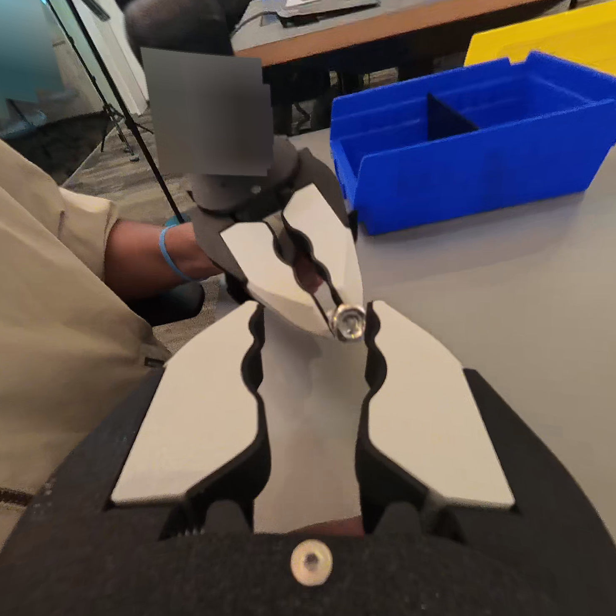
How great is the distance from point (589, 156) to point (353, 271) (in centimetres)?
36.7

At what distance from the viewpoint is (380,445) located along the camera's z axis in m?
0.069

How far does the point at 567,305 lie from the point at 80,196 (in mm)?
517

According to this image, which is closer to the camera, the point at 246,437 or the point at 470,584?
the point at 470,584

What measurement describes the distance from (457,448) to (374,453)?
18 millimetres

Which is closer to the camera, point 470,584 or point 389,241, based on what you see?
point 470,584

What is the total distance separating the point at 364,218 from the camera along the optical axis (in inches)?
15.77

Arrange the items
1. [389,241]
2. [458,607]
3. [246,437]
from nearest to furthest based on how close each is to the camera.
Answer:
1. [458,607]
2. [246,437]
3. [389,241]

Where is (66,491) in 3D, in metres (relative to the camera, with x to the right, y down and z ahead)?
(-0.044, 0.034, 0.061)

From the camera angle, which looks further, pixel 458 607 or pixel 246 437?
pixel 246 437

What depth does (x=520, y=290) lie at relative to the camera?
31.6 cm

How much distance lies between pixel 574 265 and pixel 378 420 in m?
0.354

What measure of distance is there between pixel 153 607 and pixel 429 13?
0.832 metres

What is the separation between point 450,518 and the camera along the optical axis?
5.7 centimetres

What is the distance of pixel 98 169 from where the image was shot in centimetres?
313.9

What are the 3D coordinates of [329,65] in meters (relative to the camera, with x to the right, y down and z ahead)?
(0.047, -0.472, 0.695)

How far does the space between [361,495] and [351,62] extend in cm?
76.9

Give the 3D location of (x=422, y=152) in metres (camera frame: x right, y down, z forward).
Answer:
(0.116, -0.153, 0.343)

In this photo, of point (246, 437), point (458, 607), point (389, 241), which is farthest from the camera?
point (389, 241)

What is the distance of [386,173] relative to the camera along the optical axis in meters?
0.360

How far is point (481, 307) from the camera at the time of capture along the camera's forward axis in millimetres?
310

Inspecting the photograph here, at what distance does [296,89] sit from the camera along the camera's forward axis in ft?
2.745

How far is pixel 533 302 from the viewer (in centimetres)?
30.2
